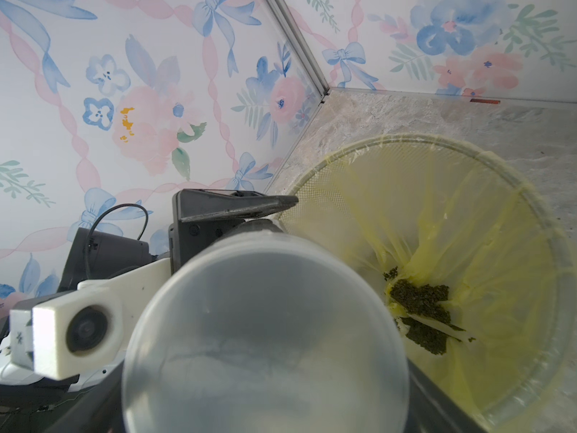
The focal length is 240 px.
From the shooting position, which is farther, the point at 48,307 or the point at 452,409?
the point at 48,307

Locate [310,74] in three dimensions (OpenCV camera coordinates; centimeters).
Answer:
(6.6, -42.7, 78.9)

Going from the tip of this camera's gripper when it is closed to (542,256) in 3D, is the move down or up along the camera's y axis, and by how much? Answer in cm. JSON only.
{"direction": "up", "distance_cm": 2.4}

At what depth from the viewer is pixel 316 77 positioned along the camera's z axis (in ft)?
2.594

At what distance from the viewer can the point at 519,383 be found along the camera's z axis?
175 millimetres

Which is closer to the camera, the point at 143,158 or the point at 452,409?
the point at 452,409

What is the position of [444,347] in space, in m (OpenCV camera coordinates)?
(0.233, 0.184, 0.381)

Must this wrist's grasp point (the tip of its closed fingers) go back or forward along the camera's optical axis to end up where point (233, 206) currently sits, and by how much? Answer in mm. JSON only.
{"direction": "forward", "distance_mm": 51}

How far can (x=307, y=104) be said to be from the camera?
83.9cm

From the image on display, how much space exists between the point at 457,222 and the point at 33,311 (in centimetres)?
33.1

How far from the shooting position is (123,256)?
19.9 cm

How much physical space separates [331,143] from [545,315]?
59.5 cm

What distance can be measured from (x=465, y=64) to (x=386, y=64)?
0.550ft

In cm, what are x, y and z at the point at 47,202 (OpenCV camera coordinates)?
(-51.1, -2.8, 47.5)

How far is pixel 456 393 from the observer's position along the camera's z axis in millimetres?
202

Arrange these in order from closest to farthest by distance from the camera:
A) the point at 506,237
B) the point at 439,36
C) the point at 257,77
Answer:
the point at 506,237, the point at 439,36, the point at 257,77

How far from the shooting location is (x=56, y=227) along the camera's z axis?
1.653 feet

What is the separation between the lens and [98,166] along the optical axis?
1.674 ft

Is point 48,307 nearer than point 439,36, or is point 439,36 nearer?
point 48,307

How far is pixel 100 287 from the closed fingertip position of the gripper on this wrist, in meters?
0.098

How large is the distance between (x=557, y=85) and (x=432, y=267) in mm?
398

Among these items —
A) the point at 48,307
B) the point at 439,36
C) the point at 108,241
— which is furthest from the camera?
the point at 439,36

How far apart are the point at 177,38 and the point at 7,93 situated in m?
0.329

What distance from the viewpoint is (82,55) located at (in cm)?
43.0

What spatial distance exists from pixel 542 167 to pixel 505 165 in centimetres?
32.8

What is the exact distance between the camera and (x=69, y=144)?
0.463m

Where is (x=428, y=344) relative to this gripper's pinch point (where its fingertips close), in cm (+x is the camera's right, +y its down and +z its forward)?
(22.3, 13.5, 29.7)
